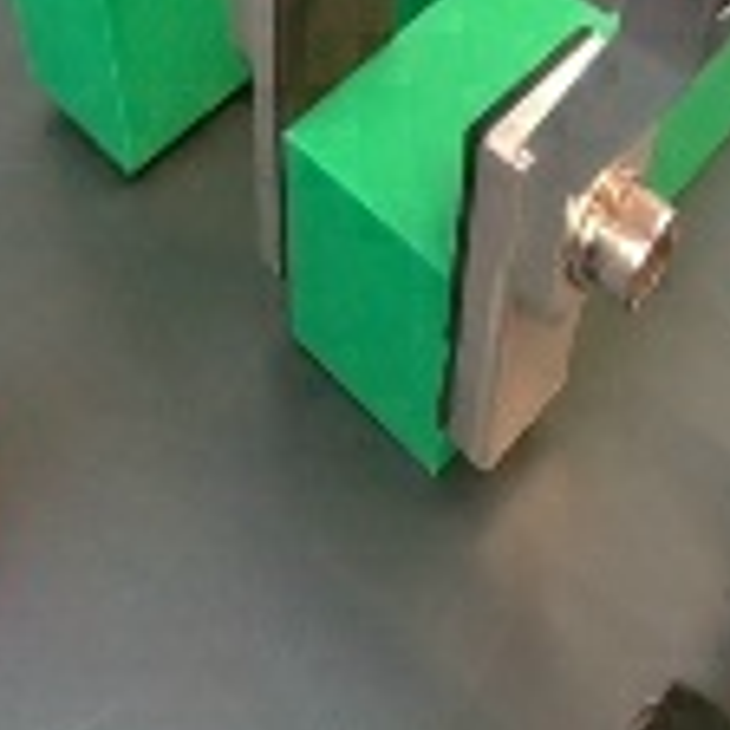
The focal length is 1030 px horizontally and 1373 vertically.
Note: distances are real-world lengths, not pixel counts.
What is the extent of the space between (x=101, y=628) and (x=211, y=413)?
3.1cm

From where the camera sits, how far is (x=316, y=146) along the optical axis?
15.0 cm

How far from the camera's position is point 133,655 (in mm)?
132

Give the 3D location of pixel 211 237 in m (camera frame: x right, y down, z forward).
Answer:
(-0.026, -0.016, 0.174)

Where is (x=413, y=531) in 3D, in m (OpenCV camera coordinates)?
(0.007, 0.018, 0.142)

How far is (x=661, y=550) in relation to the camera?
0.140 meters

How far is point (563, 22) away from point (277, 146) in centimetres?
4.7

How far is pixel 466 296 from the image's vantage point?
13.4 cm

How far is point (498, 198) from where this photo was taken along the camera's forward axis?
0.125 m

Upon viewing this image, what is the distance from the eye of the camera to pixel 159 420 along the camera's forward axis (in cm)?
15.3

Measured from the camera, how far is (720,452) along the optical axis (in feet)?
0.488

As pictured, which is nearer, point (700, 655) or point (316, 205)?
point (700, 655)

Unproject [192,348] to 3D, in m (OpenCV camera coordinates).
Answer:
(-0.027, -0.002, 0.161)

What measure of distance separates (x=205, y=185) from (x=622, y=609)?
9.1cm

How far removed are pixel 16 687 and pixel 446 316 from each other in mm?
68

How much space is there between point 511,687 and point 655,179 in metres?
0.071

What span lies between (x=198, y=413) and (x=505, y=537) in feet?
0.157

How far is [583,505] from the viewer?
0.473 ft

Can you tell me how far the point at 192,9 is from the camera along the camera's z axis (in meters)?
0.193
